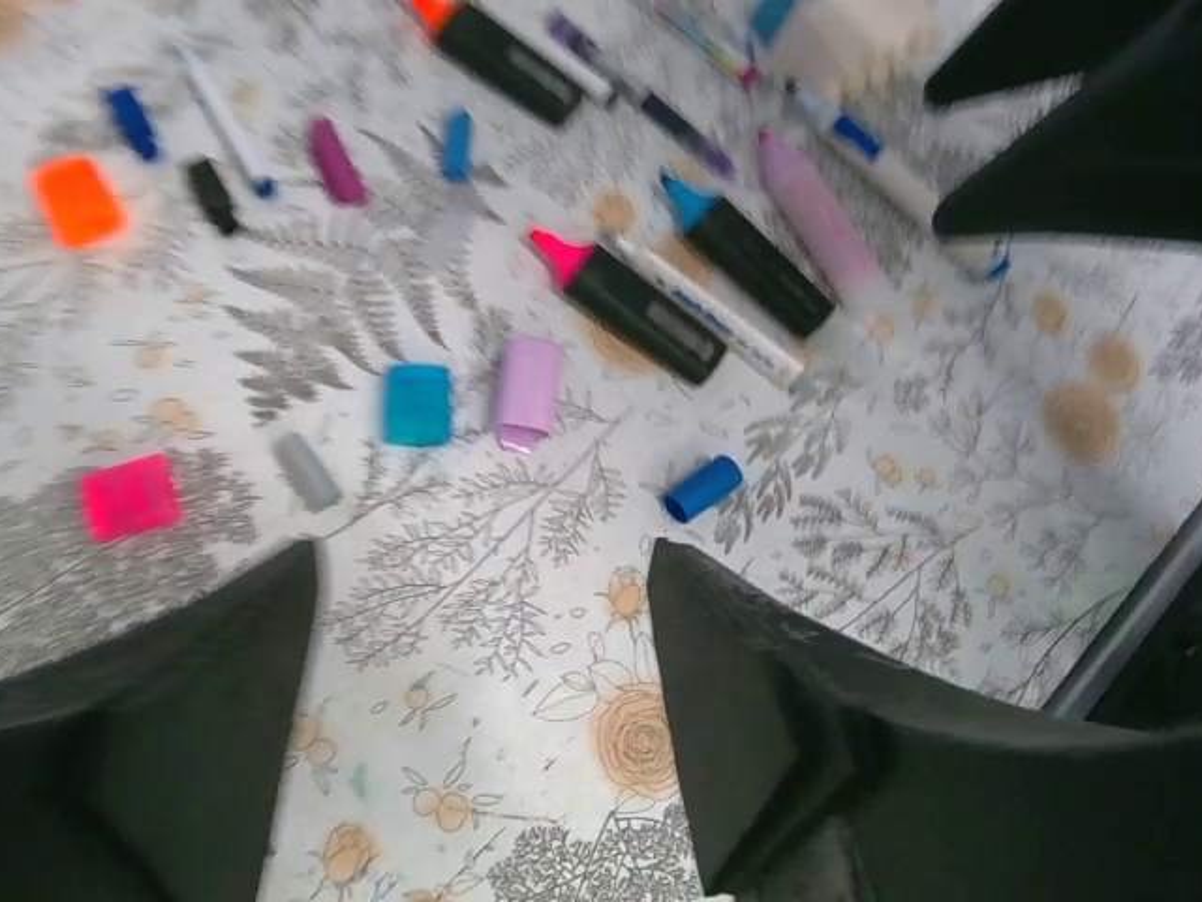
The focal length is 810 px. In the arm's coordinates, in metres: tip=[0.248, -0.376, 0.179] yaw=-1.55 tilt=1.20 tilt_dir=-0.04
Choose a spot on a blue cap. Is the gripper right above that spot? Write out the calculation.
Blue cap: pixel (132, 121)
Spot straight below the gripper: (417, 644)
Gap right in the picture ≈ -0.127 m
Gap up in the picture ≈ 0.209 m
Picture right, in the arm's axes = (cos(yaw), sin(yaw)) = (cos(-1.55), sin(-1.55)) = (0.021, -1.000)
Picture up, in the arm's axes = (-sin(yaw), cos(yaw)) = (1.000, 0.021)
Move = gap right × picture right + gap up × picture up = -0.127 × (0.021, -1.000) + 0.209 × (1.000, 0.021) = (0.206, 0.131) m
Goal = tip + move = (0.248, -0.376) + (0.206, 0.131) = (0.454, -0.245) m
Distance to move = √(0.206² + 0.131²) = 0.244 m
Lined up (within 0.02 m)? 0.244 ≥ 0.02, so no
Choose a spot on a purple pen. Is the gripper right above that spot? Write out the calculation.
Purple pen: pixel (789, 177)
Spot straight below the gripper: (417, 644)
Gap right in the picture ≈ 0.164 m
Gap up in the picture ≈ 0.214 m
Picture right, in the arm's axes = (cos(yaw), sin(yaw)) = (cos(-1.55), sin(-1.55)) = (0.021, -1.000)
Picture up, in the arm's axes = (-sin(yaw), cos(yaw)) = (1.000, 0.021)
Move = gap right × picture right + gap up × picture up = 0.164 × (0.021, -1.000) + 0.214 × (1.000, 0.021) = (0.217, -0.160) m
Goal = tip + move = (0.248, -0.376) + (0.217, -0.160) = (0.465, -0.536) m
Distance to move = √(0.217² + (-0.160)²) = 0.270 m
Lined up (within 0.02 m)? 0.270 ≥ 0.02, so no
